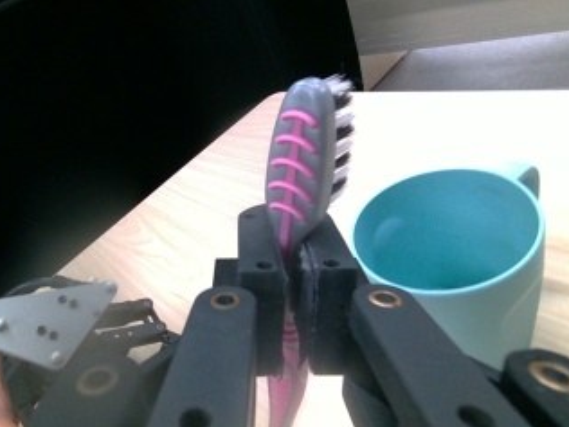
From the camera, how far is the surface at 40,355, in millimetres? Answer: ~185 mm
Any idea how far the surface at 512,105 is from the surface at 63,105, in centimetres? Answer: ~110.3 cm
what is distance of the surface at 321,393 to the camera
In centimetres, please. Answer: ~26.3 cm
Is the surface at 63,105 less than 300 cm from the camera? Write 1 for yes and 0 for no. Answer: 1
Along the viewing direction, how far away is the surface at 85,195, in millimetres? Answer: ~1160 mm
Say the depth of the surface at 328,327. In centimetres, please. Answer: ~8.2 cm
